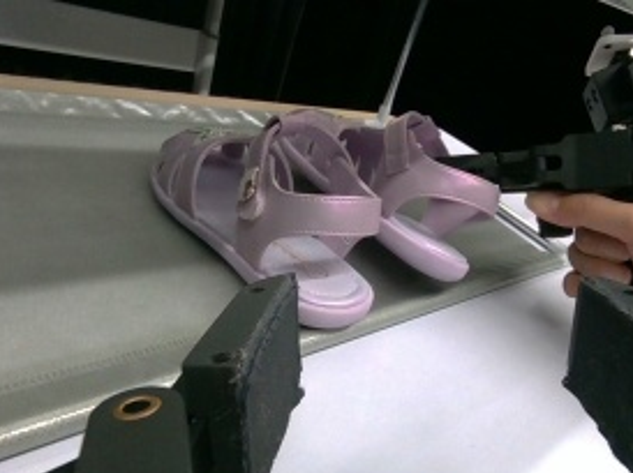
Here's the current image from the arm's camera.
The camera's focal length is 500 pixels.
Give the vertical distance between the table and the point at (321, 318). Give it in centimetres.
1.8 centimetres

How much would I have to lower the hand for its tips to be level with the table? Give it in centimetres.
9.9 centimetres

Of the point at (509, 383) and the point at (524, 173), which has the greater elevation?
The point at (524, 173)

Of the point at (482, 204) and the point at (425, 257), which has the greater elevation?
The point at (482, 204)

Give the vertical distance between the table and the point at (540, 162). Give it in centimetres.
9.5 centimetres

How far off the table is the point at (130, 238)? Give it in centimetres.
0.0 centimetres

